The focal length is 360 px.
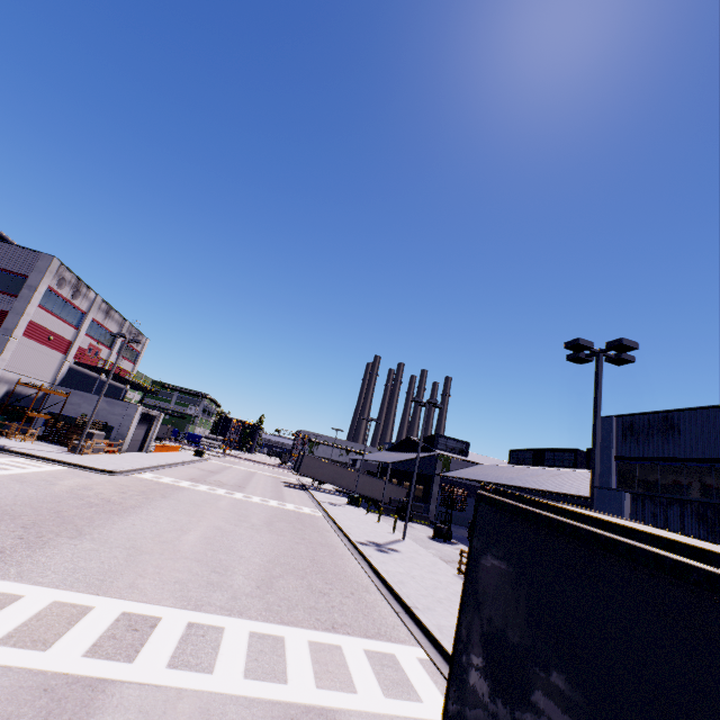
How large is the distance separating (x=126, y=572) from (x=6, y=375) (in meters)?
30.0

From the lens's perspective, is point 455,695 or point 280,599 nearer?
point 455,695

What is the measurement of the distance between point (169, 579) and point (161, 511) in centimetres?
885

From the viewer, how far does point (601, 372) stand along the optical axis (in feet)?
42.1

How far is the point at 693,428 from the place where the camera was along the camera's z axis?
16719 millimetres

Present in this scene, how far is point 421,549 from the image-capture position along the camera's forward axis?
22.8 metres

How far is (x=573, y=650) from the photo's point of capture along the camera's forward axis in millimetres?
2738

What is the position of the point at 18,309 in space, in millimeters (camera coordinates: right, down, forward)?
(-27520, -4035, 29016)

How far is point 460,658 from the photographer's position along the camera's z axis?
395cm

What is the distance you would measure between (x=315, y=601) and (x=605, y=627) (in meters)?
10.7

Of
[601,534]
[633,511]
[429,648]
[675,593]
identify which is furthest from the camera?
[633,511]

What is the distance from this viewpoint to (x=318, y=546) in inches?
722

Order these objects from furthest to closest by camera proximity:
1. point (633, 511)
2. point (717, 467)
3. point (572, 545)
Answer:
point (717, 467)
point (633, 511)
point (572, 545)

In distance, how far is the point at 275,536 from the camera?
18.2 meters

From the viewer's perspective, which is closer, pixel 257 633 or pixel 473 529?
pixel 473 529

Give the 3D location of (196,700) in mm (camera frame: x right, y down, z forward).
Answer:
(-2666, 5543, 5863)

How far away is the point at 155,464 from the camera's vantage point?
112ft

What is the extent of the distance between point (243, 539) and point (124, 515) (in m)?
5.11

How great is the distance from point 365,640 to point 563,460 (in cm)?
3490

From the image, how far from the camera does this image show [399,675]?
318 inches

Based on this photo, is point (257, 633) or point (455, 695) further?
point (257, 633)

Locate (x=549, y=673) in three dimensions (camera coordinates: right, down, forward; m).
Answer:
(1.51, 2.50, 2.87)

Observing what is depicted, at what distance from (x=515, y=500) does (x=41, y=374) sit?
141ft
